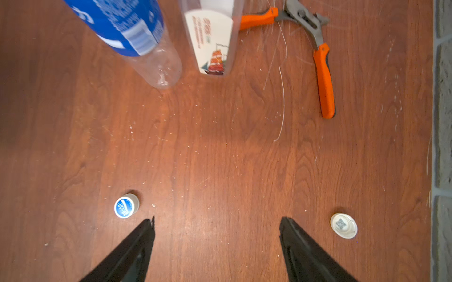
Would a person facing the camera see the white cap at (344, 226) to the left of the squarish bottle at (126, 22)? yes
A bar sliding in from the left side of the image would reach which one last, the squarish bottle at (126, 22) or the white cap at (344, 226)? the white cap
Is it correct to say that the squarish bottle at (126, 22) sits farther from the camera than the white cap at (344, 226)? no
